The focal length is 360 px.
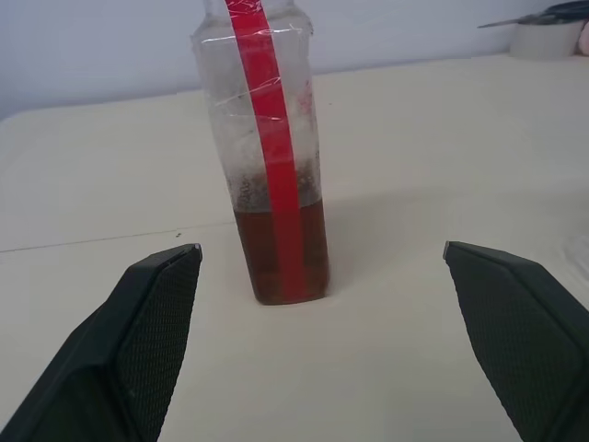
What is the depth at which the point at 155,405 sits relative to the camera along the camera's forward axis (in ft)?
0.224

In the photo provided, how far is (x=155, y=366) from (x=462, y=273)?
2.96 inches

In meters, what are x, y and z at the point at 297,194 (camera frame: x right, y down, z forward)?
(0.001, -0.013, 0.161)

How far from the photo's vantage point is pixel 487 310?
0.081 metres

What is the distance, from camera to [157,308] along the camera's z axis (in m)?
0.071

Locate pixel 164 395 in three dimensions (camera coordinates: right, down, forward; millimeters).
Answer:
(-26, 34, 72)

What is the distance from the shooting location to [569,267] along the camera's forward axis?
19.3 centimetres

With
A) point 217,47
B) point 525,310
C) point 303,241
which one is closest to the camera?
point 525,310

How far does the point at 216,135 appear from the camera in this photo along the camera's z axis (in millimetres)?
147

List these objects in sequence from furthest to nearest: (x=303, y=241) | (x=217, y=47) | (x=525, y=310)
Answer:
(x=303, y=241) > (x=217, y=47) > (x=525, y=310)

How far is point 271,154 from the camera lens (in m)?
0.148

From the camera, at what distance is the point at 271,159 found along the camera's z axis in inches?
5.90

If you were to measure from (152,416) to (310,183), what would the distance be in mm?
113

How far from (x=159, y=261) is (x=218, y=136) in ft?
0.256

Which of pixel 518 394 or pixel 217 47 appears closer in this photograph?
pixel 518 394

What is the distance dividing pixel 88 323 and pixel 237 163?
98 millimetres

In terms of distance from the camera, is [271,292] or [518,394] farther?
[271,292]

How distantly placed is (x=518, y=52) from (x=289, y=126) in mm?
527

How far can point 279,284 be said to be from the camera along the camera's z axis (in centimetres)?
18.5

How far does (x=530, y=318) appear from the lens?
2.63 inches

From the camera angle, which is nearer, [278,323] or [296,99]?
[296,99]

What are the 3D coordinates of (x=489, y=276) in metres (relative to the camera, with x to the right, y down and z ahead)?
(0.043, 0.012, 0.081)

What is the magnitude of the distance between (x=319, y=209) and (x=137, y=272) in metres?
0.106
